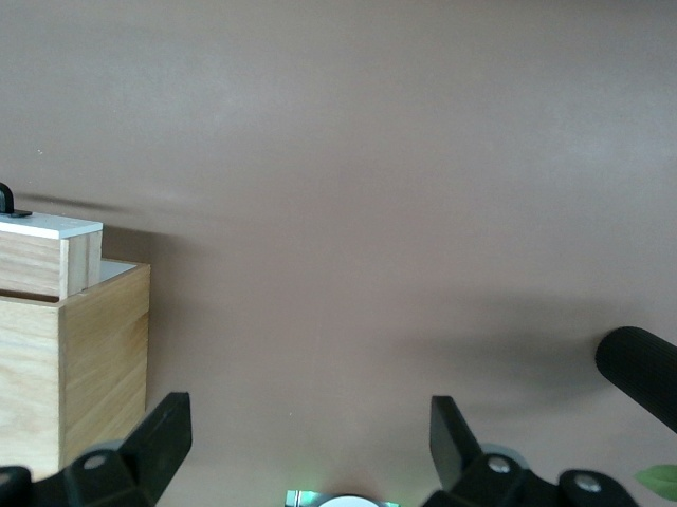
Say which is nearer to the lens: the drawer @ (42, 248) or the spot at pixel (195, 55). Answer in JSON. Answer: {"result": "drawer @ (42, 248)"}
Measure how much further back the spot at pixel (485, 288) is relative to the spot at pixel (32, 290). In meters, please. Answer in JSON. Answer: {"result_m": 0.132}
how far is the spot at pixel (195, 55) from the drawer @ (42, 248) in real life
In meters, please. Answer in JSON. Answer: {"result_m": 0.314}
Distance, the spot at pixel (314, 436) to the spot at pixel (485, 288) (meters)? Answer in JSON. Answer: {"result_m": 0.364}
Along the viewing direction, how far away is the spot at pixel (178, 101) (meters)? Answer in JSON. Answer: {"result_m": 0.565}
I want to know how far the spot at pixel (314, 436) is from the camera. In meters, please. Answer in JSON. Answer: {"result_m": 0.670}
